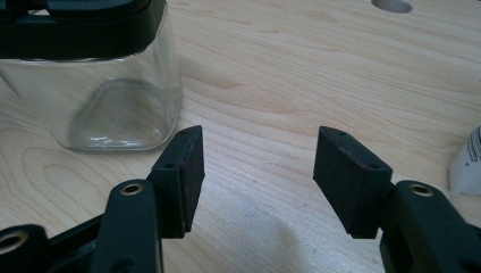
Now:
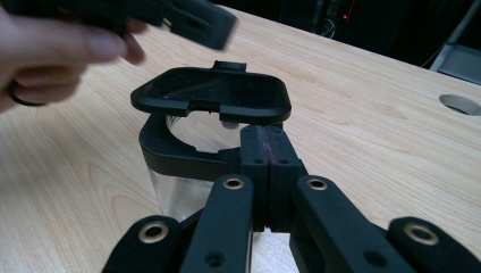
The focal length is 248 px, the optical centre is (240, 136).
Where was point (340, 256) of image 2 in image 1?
on the gripper
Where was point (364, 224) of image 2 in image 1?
on the gripper
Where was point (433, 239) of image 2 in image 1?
on the gripper
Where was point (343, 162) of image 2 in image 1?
[269, 65]
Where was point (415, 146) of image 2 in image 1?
[344, 44]
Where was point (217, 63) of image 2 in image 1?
moved
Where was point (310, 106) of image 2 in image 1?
[237, 19]
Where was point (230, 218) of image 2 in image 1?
on the gripper
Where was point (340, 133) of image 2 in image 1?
[268, 41]
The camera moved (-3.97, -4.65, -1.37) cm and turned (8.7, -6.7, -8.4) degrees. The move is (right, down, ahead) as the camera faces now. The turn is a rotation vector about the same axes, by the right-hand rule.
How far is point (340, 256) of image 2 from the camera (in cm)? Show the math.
In image 1: it moves with the camera, so can't triangulate
Depth by eye ≈ 4.7 cm
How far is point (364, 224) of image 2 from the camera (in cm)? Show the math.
In image 1: it moves with the camera, so can't triangulate
Depth by eye ≈ 5.5 cm
